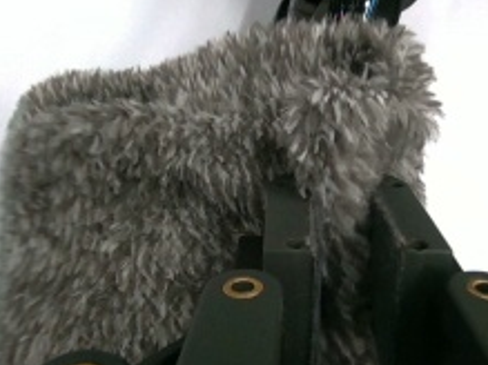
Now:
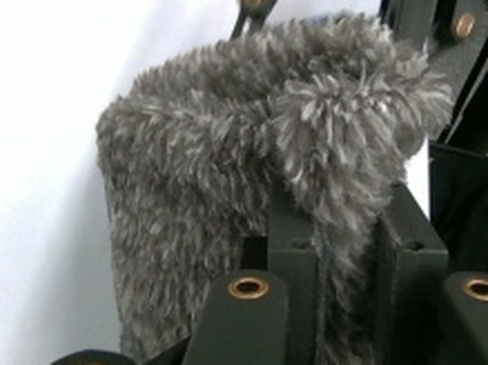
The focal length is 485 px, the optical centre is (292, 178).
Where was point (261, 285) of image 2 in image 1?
on the gripper
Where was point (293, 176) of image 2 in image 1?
moved
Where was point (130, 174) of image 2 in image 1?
moved
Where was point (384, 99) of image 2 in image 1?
moved
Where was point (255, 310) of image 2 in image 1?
on the gripper
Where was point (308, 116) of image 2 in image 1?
moved
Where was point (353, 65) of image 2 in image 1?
moved
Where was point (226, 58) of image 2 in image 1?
moved
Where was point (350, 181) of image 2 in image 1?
moved
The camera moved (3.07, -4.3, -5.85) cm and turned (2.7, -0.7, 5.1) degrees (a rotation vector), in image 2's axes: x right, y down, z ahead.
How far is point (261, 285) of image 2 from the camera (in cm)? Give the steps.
Match in image 1: it moves with the camera, so can't triangulate
Depth: about 7.2 cm
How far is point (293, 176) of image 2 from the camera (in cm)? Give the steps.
Match in image 1: it moved, so can't triangulate
Depth: about 8.9 cm
